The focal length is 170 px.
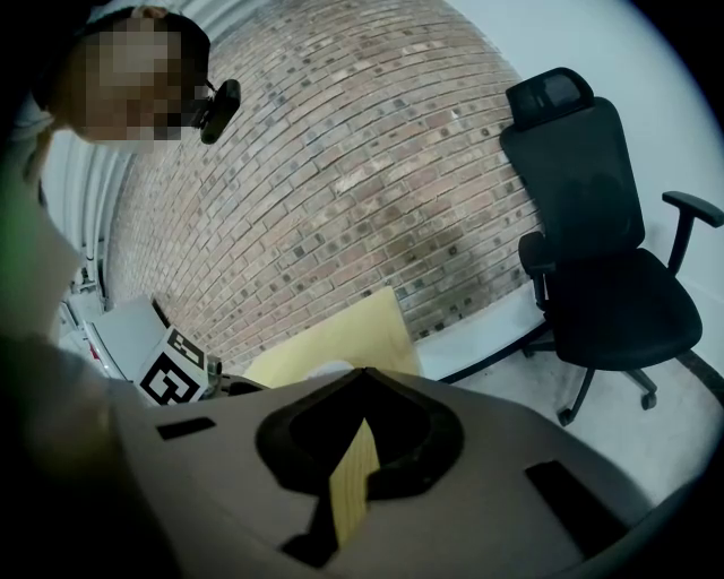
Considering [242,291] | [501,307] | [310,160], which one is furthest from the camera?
[242,291]

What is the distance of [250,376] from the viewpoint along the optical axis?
45.8cm

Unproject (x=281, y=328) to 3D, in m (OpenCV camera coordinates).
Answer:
(-0.419, 0.229, 0.799)

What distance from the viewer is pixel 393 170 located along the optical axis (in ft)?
1.761

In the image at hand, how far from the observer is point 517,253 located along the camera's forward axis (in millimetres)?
592

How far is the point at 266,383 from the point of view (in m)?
0.357

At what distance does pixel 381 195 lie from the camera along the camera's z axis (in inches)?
22.44

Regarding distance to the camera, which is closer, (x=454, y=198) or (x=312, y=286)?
(x=454, y=198)

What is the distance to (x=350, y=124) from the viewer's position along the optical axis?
0.484 metres

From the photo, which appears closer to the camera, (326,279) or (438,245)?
(438,245)

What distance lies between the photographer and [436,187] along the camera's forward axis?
544 millimetres

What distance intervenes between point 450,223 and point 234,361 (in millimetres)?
1458

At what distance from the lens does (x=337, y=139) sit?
1.659 feet

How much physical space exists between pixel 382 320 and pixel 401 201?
0.447 m

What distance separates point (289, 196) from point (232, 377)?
2.033ft

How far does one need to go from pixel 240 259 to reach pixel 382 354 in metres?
0.773

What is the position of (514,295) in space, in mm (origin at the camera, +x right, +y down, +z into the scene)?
(700, 58, 644)
